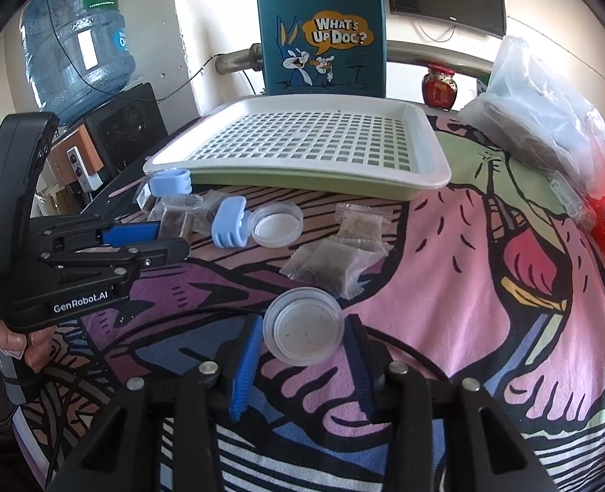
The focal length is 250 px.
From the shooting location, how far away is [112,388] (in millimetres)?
107

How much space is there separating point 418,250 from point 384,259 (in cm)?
2.7

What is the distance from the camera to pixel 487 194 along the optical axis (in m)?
0.203

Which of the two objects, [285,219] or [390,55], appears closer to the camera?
[285,219]

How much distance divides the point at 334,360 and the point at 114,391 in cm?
14.1

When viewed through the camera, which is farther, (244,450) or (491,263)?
(491,263)

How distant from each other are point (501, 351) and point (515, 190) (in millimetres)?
207

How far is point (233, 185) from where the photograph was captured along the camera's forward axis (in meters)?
0.242

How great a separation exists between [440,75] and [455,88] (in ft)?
0.141

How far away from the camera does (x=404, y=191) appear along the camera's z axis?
0.615ft

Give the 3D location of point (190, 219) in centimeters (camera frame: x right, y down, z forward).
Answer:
(-9.0, -2.2, 18.8)

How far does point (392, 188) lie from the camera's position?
0.616 ft

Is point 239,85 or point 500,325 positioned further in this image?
point 239,85

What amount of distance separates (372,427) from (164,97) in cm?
71.9

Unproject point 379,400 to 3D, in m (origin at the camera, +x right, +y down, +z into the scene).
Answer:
(0.023, 0.046, 0.063)

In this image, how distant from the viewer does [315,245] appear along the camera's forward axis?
0.164 metres

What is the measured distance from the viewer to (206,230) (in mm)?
190

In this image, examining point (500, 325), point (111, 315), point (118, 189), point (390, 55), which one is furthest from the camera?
point (390, 55)

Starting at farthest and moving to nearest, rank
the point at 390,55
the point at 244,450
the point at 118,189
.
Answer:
the point at 390,55 > the point at 118,189 > the point at 244,450

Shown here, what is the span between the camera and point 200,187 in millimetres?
250

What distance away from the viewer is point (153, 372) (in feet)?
0.384

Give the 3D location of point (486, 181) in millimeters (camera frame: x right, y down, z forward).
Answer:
(206, -75, 219)

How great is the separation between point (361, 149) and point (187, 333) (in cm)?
24.3
